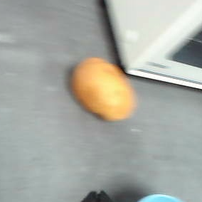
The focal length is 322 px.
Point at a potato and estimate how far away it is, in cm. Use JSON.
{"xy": [103, 88], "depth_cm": 41.4}
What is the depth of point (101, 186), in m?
0.400
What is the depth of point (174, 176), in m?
0.479
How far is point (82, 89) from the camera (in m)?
0.425
